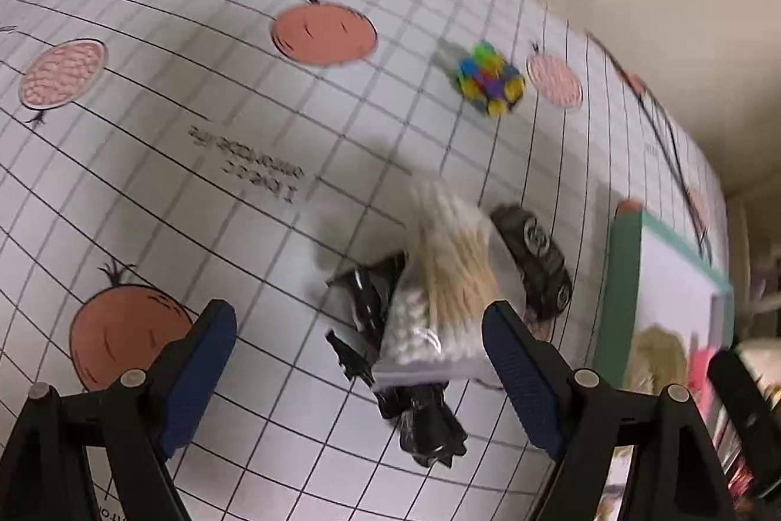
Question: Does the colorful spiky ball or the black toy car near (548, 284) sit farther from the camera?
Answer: Comparing the black toy car near (548, 284) and the colorful spiky ball, the more distant object is the colorful spiky ball.

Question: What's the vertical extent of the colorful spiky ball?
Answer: In this pose, the height of the colorful spiky ball is 4 centimeters.

